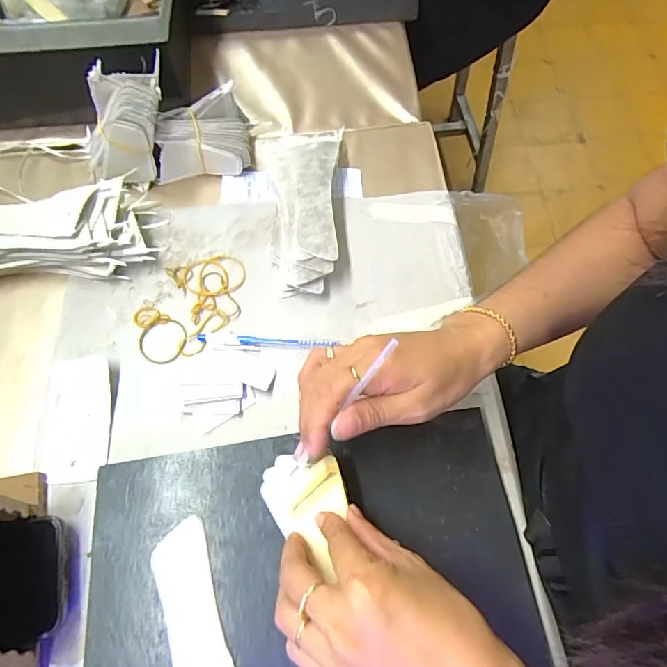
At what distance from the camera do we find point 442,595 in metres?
0.241

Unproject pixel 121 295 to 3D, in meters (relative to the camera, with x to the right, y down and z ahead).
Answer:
(-0.203, -0.036, 0.446)

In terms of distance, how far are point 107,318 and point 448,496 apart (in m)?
0.339

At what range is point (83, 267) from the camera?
44.5 cm

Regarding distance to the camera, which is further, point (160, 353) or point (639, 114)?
point (639, 114)

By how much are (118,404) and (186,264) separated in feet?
0.490

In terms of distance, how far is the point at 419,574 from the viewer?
252mm

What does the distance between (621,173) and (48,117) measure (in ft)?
5.389

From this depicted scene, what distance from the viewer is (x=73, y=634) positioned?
0.330m

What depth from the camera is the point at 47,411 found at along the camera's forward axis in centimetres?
40.0

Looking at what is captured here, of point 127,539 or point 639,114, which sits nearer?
point 127,539

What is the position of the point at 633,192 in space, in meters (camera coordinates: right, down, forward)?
(0.235, -0.110, 0.365)

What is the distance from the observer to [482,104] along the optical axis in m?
1.350

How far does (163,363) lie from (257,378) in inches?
3.39

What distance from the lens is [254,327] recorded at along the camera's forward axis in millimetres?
428

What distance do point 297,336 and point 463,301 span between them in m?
0.159

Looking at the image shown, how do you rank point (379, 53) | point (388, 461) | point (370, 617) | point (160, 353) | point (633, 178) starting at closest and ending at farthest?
point (370, 617)
point (388, 461)
point (160, 353)
point (379, 53)
point (633, 178)

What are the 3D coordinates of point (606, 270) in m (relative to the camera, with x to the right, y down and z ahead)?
(0.197, -0.045, 0.336)

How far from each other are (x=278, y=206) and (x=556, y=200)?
133.4cm

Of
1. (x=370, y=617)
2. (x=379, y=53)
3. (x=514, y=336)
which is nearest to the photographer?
(x=370, y=617)

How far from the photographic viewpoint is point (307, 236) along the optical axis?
1.415ft

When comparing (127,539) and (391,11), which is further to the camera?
(391,11)

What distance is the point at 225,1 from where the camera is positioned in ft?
1.952
